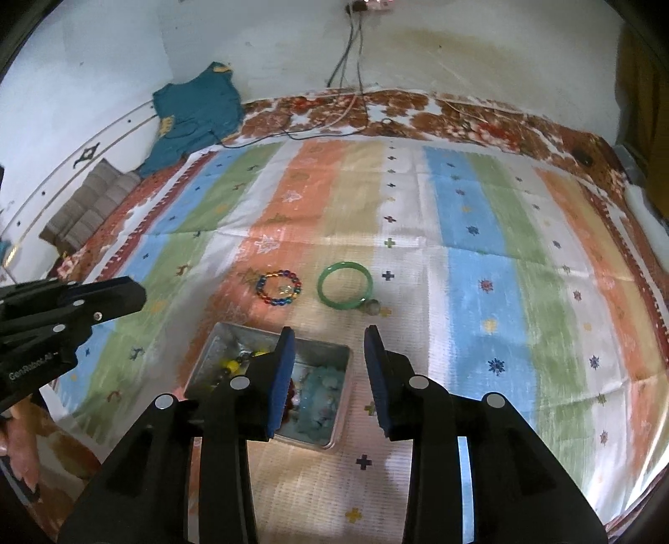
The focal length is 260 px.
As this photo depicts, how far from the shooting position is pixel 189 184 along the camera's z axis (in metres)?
0.581

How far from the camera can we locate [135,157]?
74.4 centimetres

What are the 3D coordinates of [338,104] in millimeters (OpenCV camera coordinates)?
(16, -608, 783)

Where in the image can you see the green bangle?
[345, 286]

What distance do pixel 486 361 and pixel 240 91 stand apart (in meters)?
1.264

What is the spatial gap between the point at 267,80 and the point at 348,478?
1229 millimetres

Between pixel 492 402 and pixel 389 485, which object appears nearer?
pixel 492 402

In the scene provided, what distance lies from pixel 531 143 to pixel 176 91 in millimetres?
1421

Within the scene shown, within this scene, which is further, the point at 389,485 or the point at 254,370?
the point at 389,485

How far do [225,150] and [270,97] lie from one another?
42.0 cm

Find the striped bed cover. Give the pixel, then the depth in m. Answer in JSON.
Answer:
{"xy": [481, 260], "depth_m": 0.333}

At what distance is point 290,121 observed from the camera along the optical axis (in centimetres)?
75.2

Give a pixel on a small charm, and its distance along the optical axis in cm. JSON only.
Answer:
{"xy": [373, 309], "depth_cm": 30.9}

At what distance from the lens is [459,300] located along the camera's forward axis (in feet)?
0.980

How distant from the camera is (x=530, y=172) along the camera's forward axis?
503mm

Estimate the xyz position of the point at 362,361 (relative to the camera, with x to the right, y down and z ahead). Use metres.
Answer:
(0.032, 0.096, 0.268)

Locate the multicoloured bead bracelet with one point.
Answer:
[279, 288]

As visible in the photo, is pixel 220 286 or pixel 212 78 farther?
pixel 212 78

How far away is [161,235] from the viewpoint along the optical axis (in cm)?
44.8

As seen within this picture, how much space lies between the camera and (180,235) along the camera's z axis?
0.436 metres

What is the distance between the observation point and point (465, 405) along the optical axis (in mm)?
69

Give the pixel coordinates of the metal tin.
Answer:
(341, 356)

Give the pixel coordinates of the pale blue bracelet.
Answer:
(324, 391)
